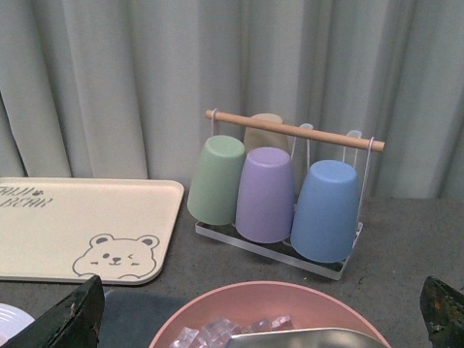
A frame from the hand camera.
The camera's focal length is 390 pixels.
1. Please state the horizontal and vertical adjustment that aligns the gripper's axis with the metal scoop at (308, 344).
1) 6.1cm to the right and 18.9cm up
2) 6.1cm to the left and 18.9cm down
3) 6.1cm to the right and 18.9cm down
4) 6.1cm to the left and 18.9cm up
3)
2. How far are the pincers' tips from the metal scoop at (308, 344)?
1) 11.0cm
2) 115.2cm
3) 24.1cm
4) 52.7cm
3)
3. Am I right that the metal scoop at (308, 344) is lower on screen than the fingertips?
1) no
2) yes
2)
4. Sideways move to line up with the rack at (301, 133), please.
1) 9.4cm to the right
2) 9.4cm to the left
1)
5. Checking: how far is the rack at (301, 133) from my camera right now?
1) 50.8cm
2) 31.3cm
1)
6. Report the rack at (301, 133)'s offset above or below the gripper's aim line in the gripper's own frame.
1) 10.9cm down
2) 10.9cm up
1)
